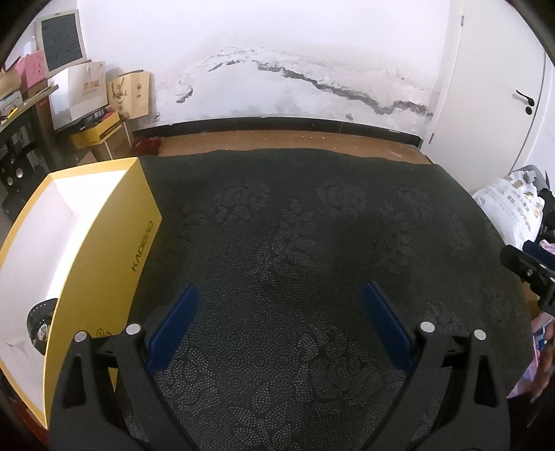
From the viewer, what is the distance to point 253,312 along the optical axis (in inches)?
8.11

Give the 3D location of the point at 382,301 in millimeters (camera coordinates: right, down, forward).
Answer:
(49, 36, 88)

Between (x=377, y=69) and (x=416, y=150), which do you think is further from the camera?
(x=416, y=150)

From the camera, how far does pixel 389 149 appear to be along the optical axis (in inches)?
57.35

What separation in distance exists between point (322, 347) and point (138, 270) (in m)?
0.23

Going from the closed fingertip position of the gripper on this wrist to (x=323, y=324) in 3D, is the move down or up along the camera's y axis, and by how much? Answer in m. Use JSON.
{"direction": "down", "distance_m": 0.070}

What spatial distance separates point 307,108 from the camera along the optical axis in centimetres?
136.9

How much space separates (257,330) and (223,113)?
151.6 cm

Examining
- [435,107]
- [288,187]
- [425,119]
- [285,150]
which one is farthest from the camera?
[425,119]

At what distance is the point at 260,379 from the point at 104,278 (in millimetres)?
177

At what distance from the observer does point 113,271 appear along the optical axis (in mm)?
162

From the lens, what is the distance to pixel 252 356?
17.5 cm

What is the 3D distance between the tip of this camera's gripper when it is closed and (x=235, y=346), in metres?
0.11

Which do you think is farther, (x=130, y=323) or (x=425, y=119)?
(x=425, y=119)

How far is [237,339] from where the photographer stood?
18.5 centimetres

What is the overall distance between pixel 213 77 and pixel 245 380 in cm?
155.4

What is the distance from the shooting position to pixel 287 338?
0.19 meters

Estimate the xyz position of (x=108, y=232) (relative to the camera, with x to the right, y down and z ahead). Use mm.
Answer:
(-166, 8, 156)

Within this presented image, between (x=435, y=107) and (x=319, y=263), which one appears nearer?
(x=319, y=263)

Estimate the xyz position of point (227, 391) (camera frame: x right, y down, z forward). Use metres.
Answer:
(-0.049, 0.156, 0.147)

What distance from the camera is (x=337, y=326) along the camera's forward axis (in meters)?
0.20

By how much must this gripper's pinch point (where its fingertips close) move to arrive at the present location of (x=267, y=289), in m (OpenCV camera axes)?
(-0.013, 0.036, 0.094)

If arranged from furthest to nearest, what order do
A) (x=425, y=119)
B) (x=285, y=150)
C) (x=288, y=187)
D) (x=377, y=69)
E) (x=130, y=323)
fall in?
(x=425, y=119)
(x=377, y=69)
(x=285, y=150)
(x=288, y=187)
(x=130, y=323)

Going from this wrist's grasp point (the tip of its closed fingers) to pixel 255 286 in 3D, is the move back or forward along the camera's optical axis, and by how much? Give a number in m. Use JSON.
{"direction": "forward", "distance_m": 0.095}

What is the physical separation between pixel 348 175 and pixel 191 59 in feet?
4.51

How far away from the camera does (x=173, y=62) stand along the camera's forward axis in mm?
980

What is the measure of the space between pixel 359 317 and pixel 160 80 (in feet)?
5.50
